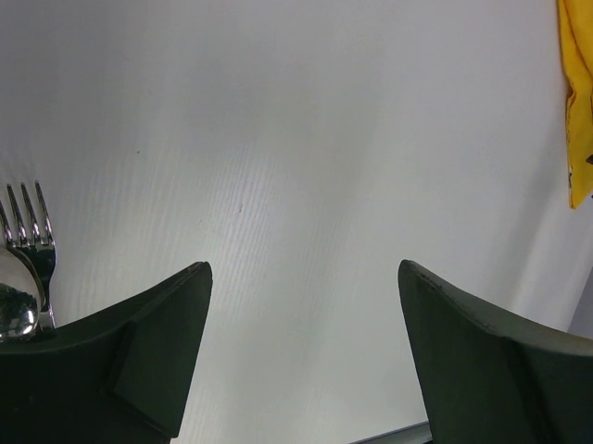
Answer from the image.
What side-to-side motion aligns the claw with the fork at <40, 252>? 166 mm left.
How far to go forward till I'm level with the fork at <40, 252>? 48 mm.
